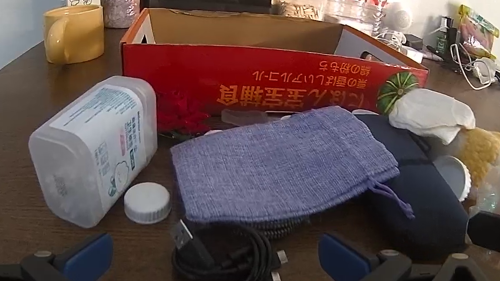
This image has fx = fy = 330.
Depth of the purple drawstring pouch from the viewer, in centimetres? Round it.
21cm or so.

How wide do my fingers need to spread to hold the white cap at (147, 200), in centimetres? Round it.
Just about 3cm.

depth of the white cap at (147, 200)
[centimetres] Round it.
Its depth is about 19cm.

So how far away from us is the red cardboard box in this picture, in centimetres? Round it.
28cm, roughly.

